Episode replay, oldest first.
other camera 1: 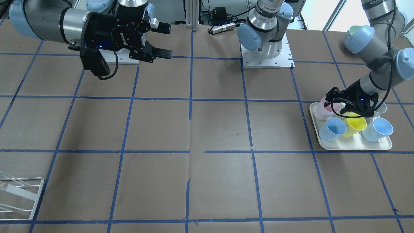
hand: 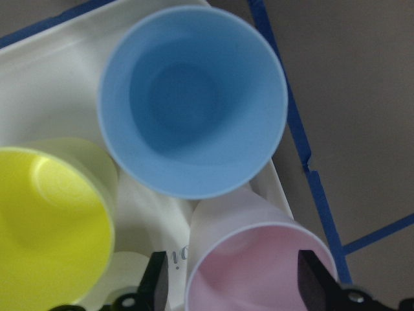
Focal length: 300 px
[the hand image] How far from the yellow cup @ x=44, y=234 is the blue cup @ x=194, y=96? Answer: around 11.8 cm
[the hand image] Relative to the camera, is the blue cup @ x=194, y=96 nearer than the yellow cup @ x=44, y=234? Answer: nope
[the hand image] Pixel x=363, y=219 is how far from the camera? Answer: around 24.7 cm
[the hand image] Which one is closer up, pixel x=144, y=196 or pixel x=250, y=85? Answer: pixel x=250, y=85
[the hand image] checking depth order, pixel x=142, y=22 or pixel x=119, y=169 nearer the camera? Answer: pixel x=142, y=22
